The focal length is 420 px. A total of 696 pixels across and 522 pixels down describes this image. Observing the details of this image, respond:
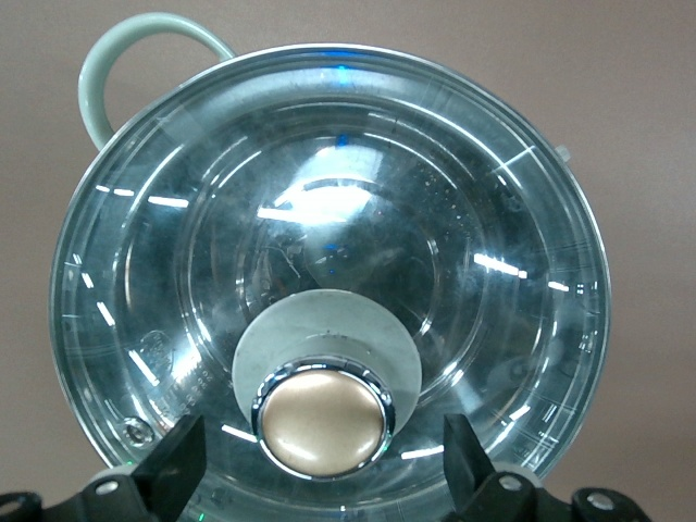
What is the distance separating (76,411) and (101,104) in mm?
138

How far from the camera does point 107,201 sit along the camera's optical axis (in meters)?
0.176

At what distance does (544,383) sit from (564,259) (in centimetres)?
6.1

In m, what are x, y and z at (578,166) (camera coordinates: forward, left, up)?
(0.299, -0.162, 0.071)

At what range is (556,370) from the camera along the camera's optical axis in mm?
199

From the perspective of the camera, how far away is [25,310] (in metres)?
0.316

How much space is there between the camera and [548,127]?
29.3cm

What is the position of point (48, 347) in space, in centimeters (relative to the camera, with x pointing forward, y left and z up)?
(32.3, 23.4, -6.3)

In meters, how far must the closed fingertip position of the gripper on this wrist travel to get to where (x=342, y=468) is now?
0.031

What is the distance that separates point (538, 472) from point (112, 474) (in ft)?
0.590

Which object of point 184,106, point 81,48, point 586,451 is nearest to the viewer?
point 184,106

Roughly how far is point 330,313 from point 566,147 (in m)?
0.236

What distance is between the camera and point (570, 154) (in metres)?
0.294

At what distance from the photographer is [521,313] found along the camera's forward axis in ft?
0.674

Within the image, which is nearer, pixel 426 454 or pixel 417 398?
pixel 417 398

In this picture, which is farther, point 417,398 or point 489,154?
point 489,154

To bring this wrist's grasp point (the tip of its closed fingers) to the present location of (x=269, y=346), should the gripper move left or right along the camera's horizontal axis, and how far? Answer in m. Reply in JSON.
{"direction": "left", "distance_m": 0.019}

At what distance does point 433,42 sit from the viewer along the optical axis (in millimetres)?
279

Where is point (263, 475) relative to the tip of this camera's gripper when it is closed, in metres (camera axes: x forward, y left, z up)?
(0.049, 0.034, -0.045)

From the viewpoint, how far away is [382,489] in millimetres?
210

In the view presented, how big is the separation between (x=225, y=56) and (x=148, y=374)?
0.496 feet

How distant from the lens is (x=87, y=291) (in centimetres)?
18.5

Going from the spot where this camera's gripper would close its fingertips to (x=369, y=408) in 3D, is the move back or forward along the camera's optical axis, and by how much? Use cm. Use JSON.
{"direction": "back", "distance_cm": 3.2}

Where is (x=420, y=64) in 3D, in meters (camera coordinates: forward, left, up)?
(0.159, -0.026, 0.076)

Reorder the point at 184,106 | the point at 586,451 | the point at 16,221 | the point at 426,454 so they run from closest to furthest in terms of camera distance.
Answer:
the point at 184,106 → the point at 426,454 → the point at 16,221 → the point at 586,451

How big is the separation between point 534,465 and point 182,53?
1.047 feet

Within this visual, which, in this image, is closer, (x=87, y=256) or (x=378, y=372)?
(x=378, y=372)
